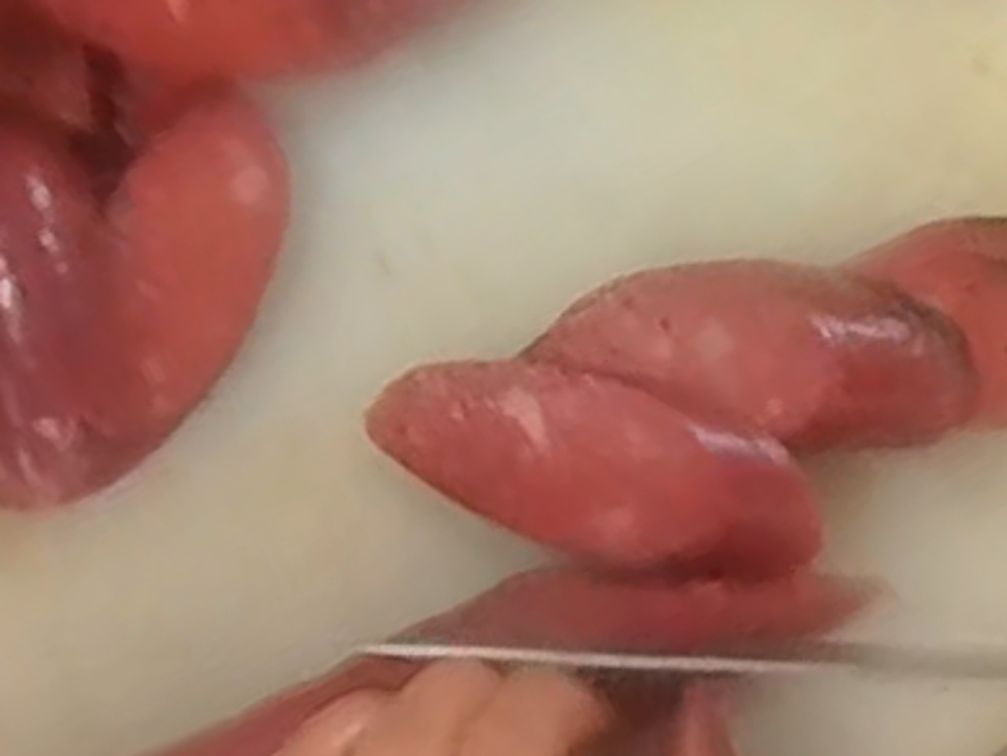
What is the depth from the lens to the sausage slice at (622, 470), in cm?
34.1
